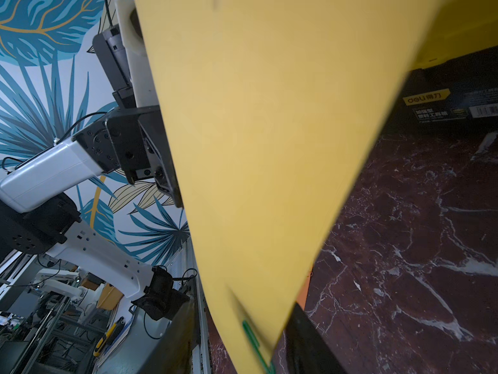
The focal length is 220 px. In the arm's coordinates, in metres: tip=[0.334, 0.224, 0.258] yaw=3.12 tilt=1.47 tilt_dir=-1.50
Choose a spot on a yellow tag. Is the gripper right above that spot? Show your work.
Yellow tag: at (425, 98)
Where the gripper would land: below the picture
Error right in the picture ≈ 0.206 m
Error up in the picture ≈ 0.265 m
Picture right, in the arm's axes = (cos(yaw), sin(yaw)) = (cos(3.12), sin(3.12)) = (-1.000, 0.022)
Picture up, in the arm's axes = (-sin(yaw), cos(yaw)) = (-0.022, -1.000)
Move = error right × picture right + error up × picture up = 0.206 × (-1.000, 0.022) + 0.265 × (-0.022, -1.000) = (-0.212, -0.260) m
Target = tip + move = (0.334, 0.224) + (-0.212, -0.260) = (0.122, -0.036) m
Distance to move = √((-0.212)² + (-0.260)²) = 0.335 m
Lined up (within 0.02 m)? 0.335 ≥ 0.02, so no
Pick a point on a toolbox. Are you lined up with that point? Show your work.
Toolbox: at (468, 76)
Where the gripper would land: below the picture
Error right in the picture ≈ 0.228 m
Error up in the picture ≈ 0.221 m
Picture right, in the arm's axes = (cos(yaw), sin(yaw)) = (cos(3.12), sin(3.12)) = (-1.000, 0.022)
Picture up, in the arm's axes = (-sin(yaw), cos(yaw)) = (-0.022, -1.000)
Move = error right × picture right + error up × picture up = 0.228 × (-1.000, 0.022) + 0.221 × (-0.022, -1.000) = (-0.233, -0.216) m
Target = tip + move = (0.334, 0.224) + (-0.233, -0.216) = (0.101, 0.008) m
Distance to move = √((-0.233)² + (-0.216)²) = 0.318 m
Lined up (within 0.02 m)? 0.318 ≥ 0.02, so no
